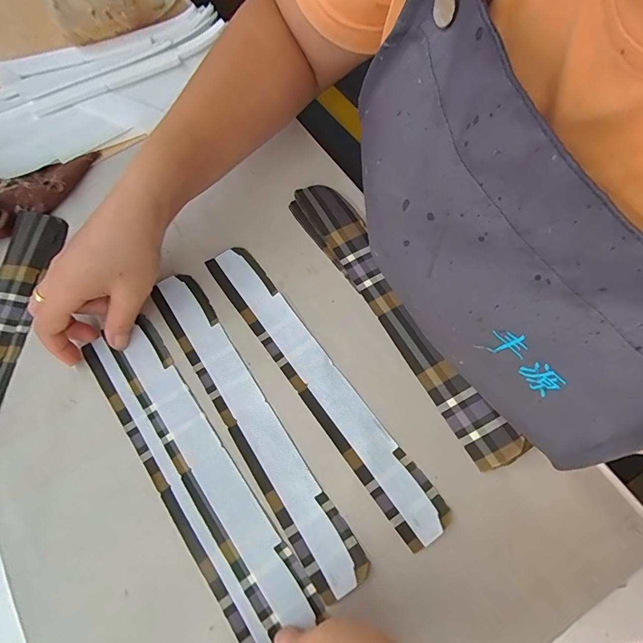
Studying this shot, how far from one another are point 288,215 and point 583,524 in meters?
0.313

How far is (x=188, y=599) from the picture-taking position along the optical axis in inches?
9.88

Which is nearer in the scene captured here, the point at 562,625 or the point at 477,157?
the point at 477,157

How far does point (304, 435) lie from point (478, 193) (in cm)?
19.5

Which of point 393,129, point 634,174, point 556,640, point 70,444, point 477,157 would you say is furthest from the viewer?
point 70,444

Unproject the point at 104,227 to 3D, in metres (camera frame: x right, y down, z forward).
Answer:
(-0.142, -0.062, 0.258)

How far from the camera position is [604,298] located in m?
0.156

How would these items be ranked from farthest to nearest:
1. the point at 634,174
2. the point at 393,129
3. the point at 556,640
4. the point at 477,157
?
the point at 556,640, the point at 393,129, the point at 477,157, the point at 634,174

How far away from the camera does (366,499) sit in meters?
0.267

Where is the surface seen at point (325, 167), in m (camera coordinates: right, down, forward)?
(0.004, -0.142, 0.363)

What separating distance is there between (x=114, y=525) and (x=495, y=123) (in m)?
0.319

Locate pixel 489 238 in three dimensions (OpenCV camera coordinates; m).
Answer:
(0.076, -0.038, 0.179)

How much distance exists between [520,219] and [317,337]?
17.9cm

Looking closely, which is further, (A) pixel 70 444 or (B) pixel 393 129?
(A) pixel 70 444

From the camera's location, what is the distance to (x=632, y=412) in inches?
6.41

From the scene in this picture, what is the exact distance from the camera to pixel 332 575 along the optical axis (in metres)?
0.251

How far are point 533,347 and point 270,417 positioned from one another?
0.599 ft

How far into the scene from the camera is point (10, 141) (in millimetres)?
359

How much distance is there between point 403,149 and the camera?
0.204m

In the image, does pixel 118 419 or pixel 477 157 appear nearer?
pixel 477 157

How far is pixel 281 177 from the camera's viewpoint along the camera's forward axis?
0.357 meters

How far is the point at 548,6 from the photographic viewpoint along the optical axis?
0.154 m

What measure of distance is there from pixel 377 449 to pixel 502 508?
0.291ft
